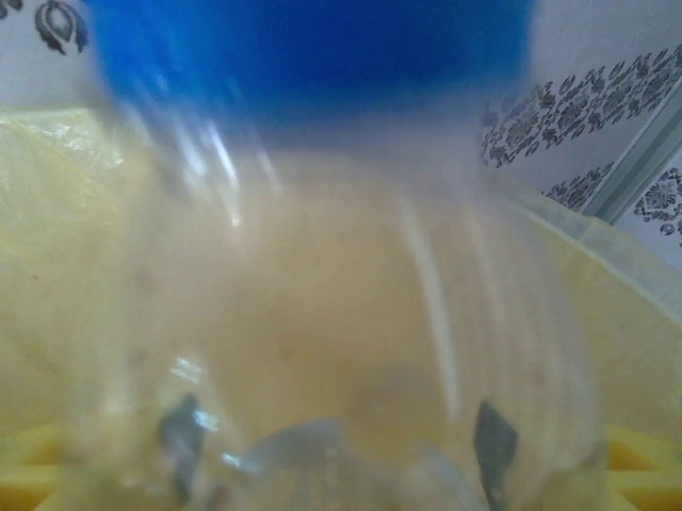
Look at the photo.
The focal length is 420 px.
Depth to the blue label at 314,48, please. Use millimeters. 181mm
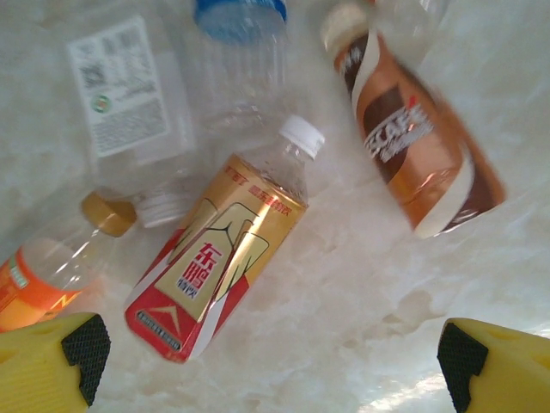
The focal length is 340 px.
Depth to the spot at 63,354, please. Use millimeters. 76mm
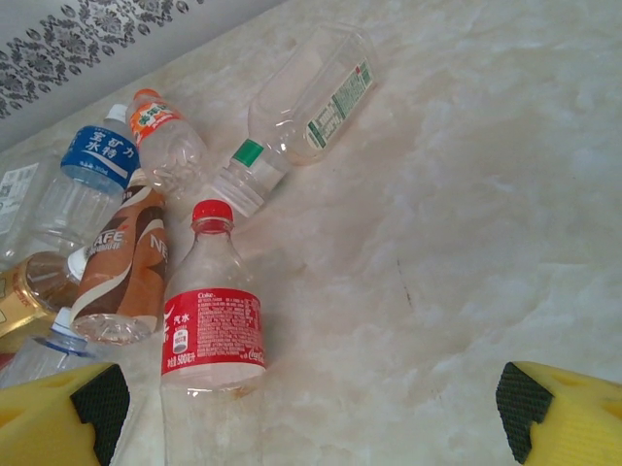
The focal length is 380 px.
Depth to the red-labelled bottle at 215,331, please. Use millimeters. 219mm
